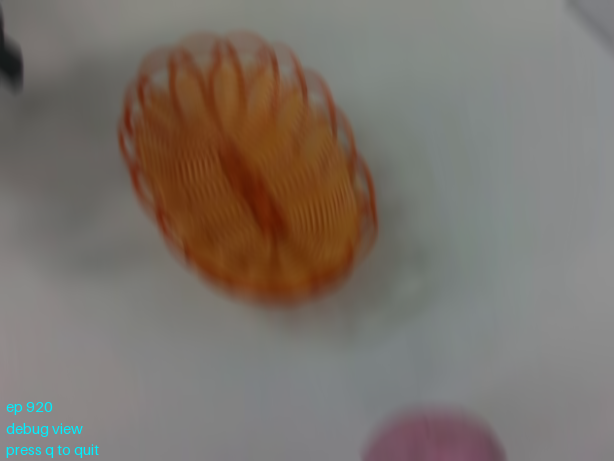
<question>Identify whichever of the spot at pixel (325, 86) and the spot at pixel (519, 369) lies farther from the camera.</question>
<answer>The spot at pixel (325, 86)</answer>
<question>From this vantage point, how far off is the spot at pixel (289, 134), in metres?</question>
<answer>About 0.372 m</answer>
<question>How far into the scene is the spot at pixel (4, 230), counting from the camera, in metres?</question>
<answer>About 0.365 m</answer>
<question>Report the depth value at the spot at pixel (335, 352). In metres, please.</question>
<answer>About 0.327 m</answer>
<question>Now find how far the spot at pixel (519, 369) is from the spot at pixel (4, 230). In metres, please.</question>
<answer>About 0.313 m</answer>
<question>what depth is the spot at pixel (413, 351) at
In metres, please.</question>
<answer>About 0.327 m</answer>
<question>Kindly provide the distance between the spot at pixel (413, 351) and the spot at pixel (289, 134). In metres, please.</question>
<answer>About 0.153 m</answer>
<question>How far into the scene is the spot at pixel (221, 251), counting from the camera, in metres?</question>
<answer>About 0.341 m</answer>
